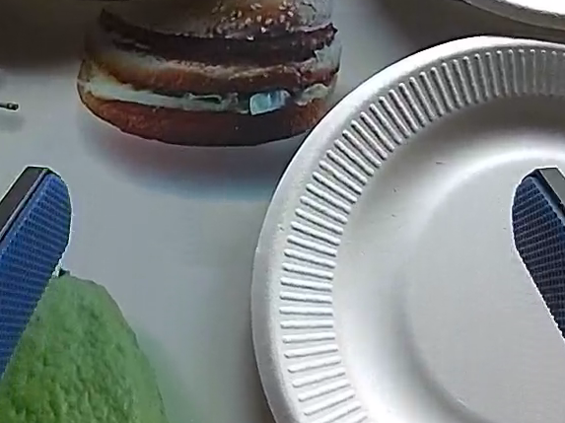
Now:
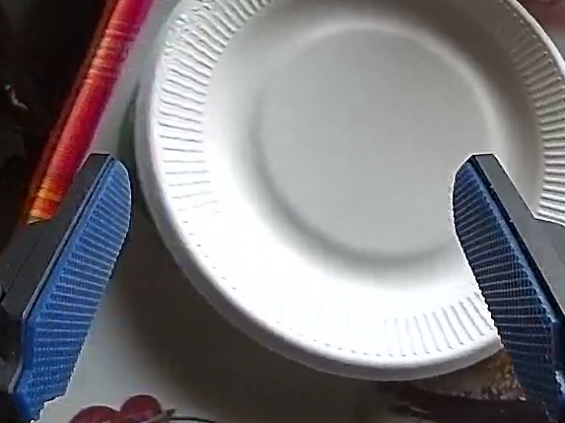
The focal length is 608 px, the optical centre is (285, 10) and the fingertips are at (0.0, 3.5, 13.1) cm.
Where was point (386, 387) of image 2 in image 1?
[108, 23]
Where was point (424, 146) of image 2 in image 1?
out of view
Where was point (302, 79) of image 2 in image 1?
out of view
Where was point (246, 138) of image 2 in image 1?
out of view
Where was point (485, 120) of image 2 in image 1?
out of view
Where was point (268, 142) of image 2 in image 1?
out of view
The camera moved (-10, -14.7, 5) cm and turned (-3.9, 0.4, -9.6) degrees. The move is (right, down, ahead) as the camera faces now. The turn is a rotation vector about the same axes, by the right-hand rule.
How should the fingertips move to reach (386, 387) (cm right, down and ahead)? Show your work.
Match in image 1: (108, 23)
Lens distortion: too large to triangulate
Depth by eye: about 17.4 cm
Right of the camera: about 3.4 cm
Down from the camera: about 12.7 cm
Offset = (right, down, depth) - fingertips = (3.4, 12.7, 17.4) - (0.0, 3.5, 13.1) = (3.4, 9.2, 4.3) cm
Between the fingers? no
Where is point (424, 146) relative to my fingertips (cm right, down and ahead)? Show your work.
Match in image 1: out of view, so can't triangulate
Depth by eye: about 22.6 cm
Right of the camera: about 5.3 cm
Down from the camera: about 5.2 cm
Offset = (right, down, depth) - fingertips = (5.3, 5.2, 22.6) - (0.0, 3.5, 13.1) = (5.3, 1.7, 9.5) cm
Between the fingers? no
